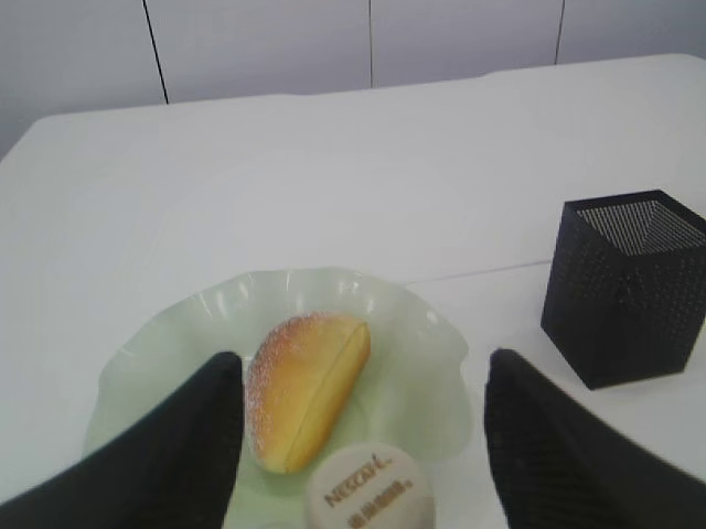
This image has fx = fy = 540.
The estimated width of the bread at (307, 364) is 60 mm.
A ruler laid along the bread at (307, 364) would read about 97 mm.
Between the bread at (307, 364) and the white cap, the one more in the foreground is the white cap.
